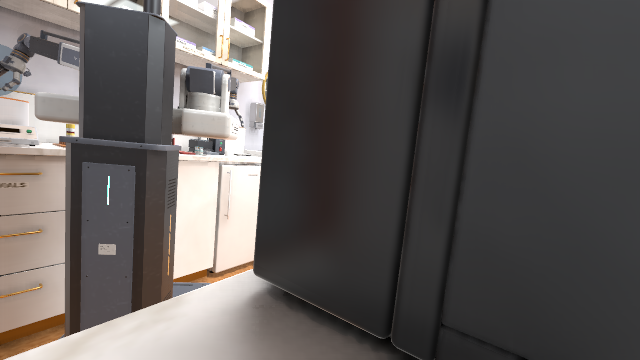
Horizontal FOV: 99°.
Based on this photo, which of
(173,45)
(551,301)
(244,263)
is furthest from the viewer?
(244,263)

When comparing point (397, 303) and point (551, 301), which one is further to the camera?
point (397, 303)

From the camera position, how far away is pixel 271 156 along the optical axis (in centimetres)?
16.5

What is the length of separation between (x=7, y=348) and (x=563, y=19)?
6.351 ft

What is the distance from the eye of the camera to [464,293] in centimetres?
10.6

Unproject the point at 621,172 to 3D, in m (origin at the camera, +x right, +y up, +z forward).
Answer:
(0.089, 0.002, 0.081)

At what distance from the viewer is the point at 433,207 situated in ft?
0.368

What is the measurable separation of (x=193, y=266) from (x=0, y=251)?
34.50 inches

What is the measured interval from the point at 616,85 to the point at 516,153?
1.20 inches

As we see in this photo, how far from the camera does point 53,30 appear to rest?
5.028 ft

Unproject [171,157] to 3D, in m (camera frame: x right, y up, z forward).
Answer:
(-0.477, 0.072, 0.886)

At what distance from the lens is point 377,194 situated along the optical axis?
12.6 cm

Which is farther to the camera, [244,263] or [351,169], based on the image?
[244,263]

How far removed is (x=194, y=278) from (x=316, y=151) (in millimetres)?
2072

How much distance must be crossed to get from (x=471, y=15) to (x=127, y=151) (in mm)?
920

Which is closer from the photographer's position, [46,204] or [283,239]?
[283,239]

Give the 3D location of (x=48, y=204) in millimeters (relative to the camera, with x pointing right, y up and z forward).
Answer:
(-1179, -106, 1199)

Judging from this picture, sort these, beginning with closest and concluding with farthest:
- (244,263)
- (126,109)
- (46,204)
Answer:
1. (126,109)
2. (46,204)
3. (244,263)

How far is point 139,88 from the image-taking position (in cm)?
79.9

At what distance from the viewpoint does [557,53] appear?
0.089m

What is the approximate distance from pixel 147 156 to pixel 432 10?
2.890 ft

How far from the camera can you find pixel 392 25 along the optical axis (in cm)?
12.0

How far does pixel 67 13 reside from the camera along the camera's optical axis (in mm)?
1380
